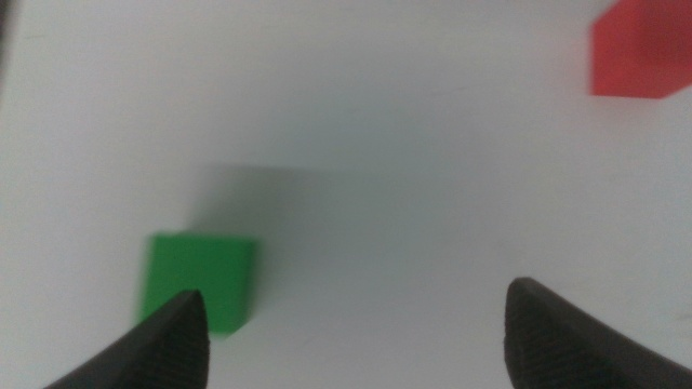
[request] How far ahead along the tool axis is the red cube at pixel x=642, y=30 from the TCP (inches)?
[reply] Approximately 7.8 in.
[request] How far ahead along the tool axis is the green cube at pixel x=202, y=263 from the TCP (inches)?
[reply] Approximately 5.0 in.
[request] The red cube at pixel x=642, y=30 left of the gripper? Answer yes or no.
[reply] No.
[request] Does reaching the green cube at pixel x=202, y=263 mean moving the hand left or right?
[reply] Left.
